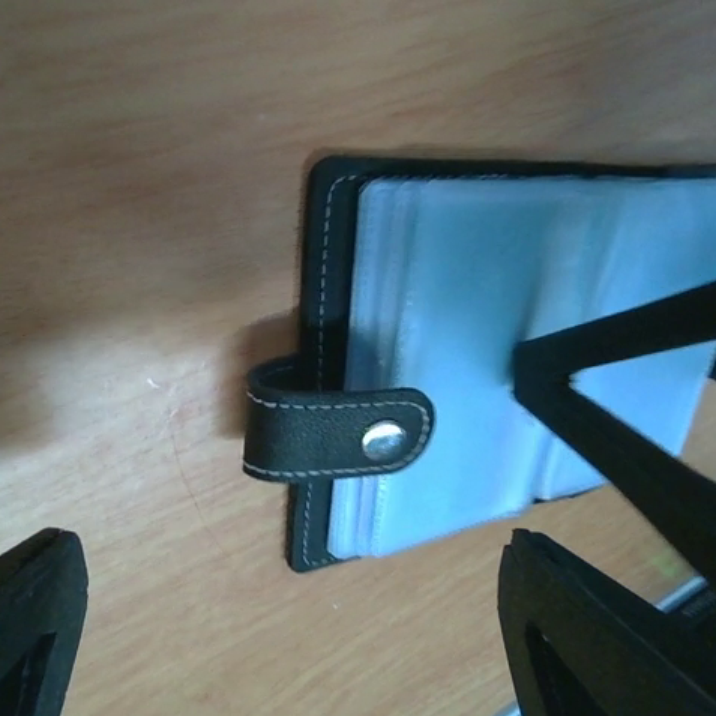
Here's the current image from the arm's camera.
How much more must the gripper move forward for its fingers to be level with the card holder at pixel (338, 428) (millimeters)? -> about 30 millimeters
